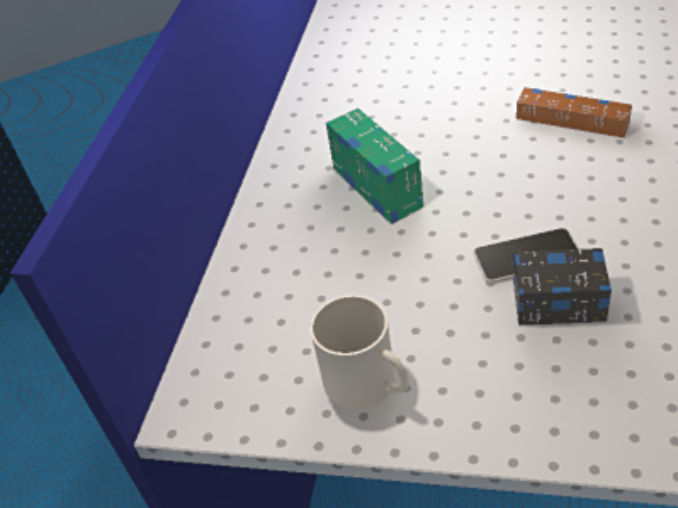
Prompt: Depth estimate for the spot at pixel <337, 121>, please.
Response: around 4.3 feet

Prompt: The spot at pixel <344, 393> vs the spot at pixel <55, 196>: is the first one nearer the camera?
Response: yes

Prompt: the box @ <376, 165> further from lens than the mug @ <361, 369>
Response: yes

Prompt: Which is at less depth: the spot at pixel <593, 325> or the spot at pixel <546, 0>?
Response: the spot at pixel <593, 325>

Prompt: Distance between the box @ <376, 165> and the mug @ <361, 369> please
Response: around 1.1 feet

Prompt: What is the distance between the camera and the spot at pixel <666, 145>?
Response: around 4.3 feet

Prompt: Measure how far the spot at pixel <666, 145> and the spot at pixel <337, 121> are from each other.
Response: around 1.7 feet

